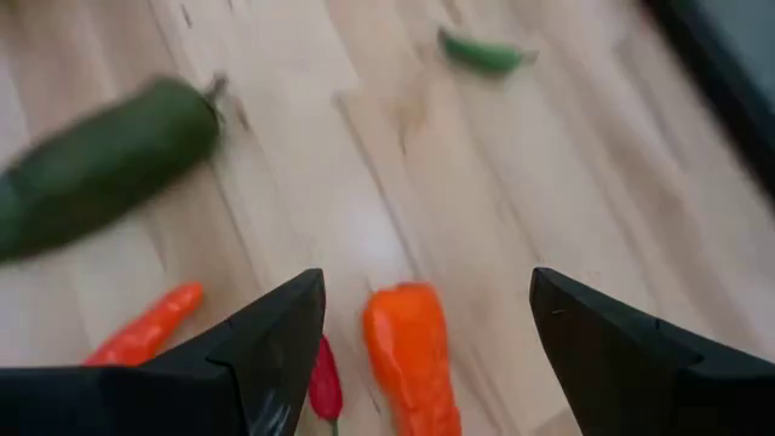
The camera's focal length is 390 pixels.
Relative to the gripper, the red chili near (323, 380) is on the left.
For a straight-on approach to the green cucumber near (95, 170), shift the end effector fourteen centimetres left and two centimetres up.
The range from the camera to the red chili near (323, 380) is eighteen centimetres.
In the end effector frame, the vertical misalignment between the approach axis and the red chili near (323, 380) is eight centimetres down.
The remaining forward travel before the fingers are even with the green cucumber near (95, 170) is seven centimetres.
